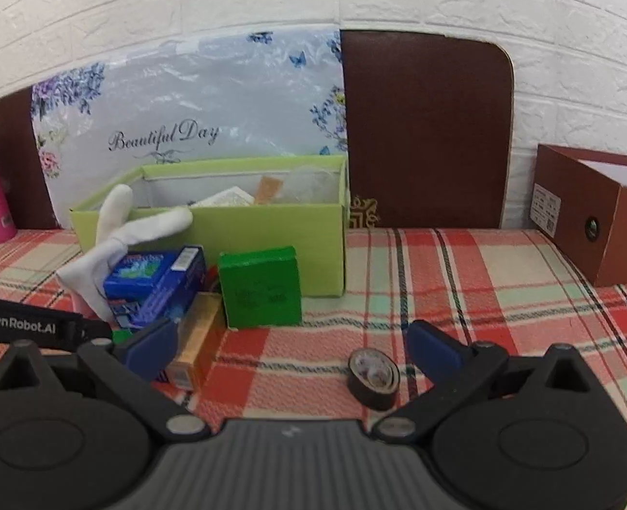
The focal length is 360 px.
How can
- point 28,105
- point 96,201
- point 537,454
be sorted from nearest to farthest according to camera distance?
point 537,454
point 96,201
point 28,105

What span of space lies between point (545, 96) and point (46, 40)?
74.8 cm

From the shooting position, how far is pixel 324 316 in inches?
11.90

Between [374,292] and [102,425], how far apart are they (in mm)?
292

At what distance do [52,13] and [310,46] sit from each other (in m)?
0.430

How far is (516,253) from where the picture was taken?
1.177 ft

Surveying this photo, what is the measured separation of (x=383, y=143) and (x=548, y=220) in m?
0.233

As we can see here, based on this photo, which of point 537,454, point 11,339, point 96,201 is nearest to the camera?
point 537,454

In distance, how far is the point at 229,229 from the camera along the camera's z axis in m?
0.292

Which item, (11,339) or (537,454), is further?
(11,339)

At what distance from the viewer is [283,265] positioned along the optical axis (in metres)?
0.271

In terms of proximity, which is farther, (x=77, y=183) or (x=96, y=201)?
(x=77, y=183)

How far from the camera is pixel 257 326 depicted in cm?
29.1

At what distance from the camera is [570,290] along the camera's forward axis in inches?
11.55

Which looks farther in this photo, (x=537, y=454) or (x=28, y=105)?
(x=28, y=105)

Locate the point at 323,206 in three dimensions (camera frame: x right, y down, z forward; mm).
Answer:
(8, -38, 277)

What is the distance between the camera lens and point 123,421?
5.3 centimetres

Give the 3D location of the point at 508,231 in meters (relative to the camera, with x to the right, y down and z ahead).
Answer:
(0.250, -0.027, 0.412)

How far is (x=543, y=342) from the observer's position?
248 mm

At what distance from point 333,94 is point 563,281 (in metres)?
0.327

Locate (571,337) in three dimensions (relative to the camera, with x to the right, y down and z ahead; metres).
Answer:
(0.222, 0.073, 0.245)

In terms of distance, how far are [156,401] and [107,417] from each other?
0.011 m

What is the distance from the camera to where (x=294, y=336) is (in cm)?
28.4
